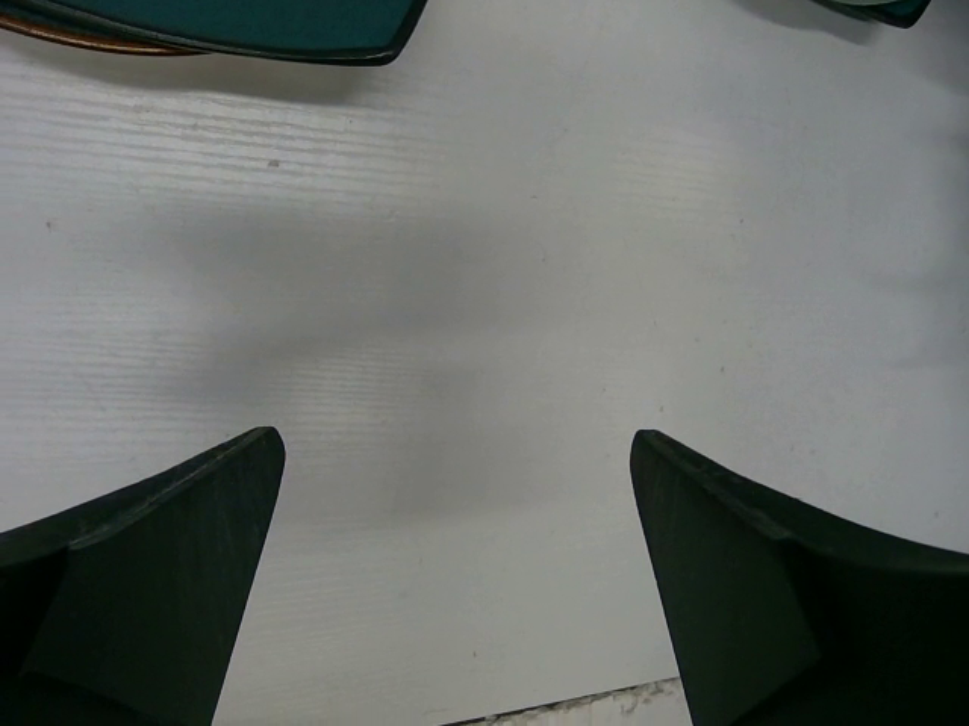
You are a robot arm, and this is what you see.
Query: How far must I push the gripper forward so the fingertips line up with the dark teal squarish plate at column 314, row 31?
Result: Approx. 3.6 inches.
Query: Could you tell me how far to the left or right the dark teal squarish plate at column 314, row 31 is from the fingers?
Result: Left 1.6 inches.
